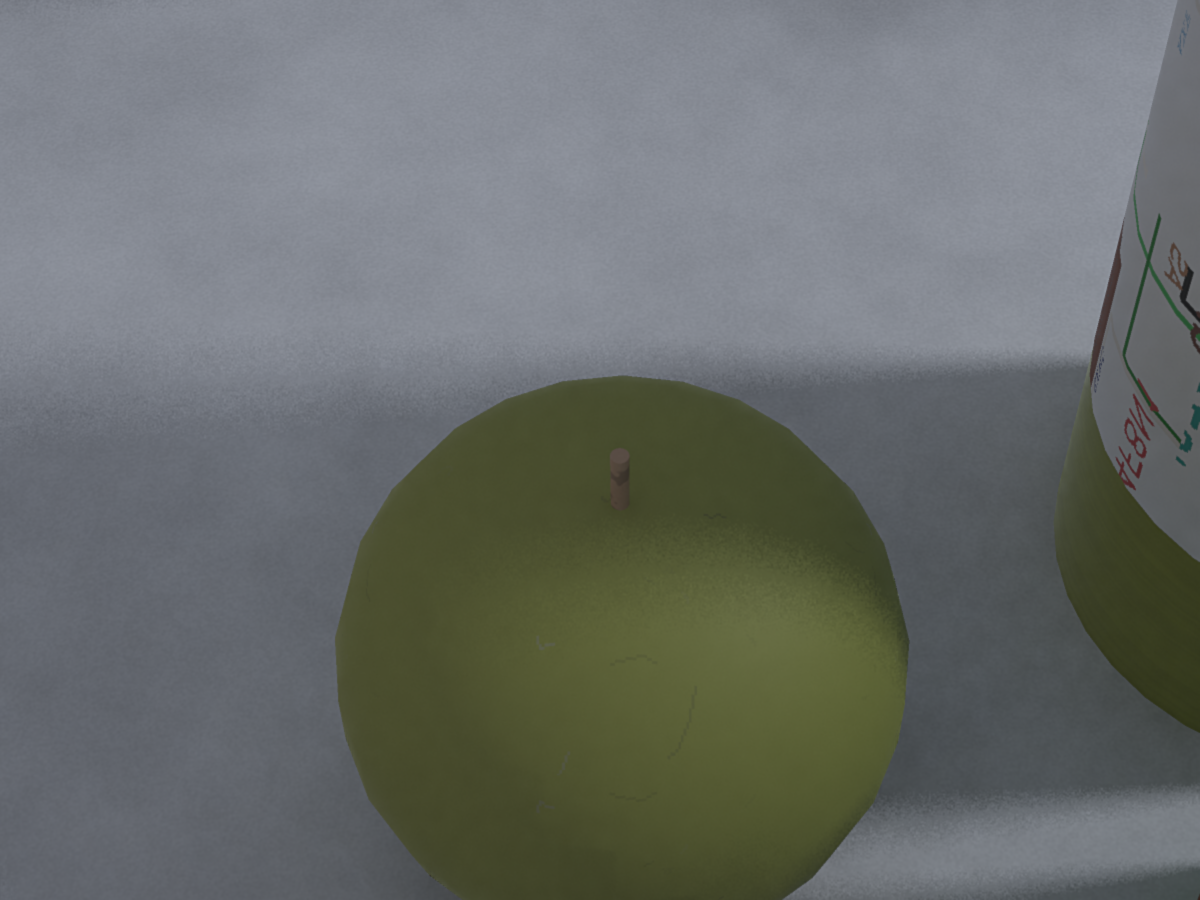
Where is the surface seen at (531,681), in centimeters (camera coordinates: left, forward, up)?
(0.9, 29.1, -3.0)

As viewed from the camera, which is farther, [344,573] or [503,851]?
[344,573]

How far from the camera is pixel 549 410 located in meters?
0.32

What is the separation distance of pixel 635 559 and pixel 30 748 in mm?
125

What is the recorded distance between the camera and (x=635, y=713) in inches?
11.39

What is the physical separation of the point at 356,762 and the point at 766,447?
74 millimetres

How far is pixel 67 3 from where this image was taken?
47.7 cm

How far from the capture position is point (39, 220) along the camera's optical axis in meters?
0.44

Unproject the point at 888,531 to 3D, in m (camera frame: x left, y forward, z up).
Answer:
(-0.050, 0.390, -0.014)

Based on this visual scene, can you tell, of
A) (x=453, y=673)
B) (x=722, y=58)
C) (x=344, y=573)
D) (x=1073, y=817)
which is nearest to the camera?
(x=453, y=673)

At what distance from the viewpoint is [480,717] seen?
0.29m

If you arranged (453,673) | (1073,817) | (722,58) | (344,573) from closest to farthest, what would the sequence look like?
(453,673), (1073,817), (344,573), (722,58)

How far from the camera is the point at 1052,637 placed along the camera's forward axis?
1.236 ft

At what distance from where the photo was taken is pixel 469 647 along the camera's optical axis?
0.967ft

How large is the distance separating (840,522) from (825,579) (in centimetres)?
1.2

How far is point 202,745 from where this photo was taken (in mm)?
366

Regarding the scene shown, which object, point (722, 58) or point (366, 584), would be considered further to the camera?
point (722, 58)

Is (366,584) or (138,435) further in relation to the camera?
(138,435)

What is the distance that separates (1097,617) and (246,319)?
16.5cm

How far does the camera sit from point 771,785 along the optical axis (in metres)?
0.30

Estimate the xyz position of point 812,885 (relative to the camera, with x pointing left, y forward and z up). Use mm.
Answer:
(-33, 349, -67)

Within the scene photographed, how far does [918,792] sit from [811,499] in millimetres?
73
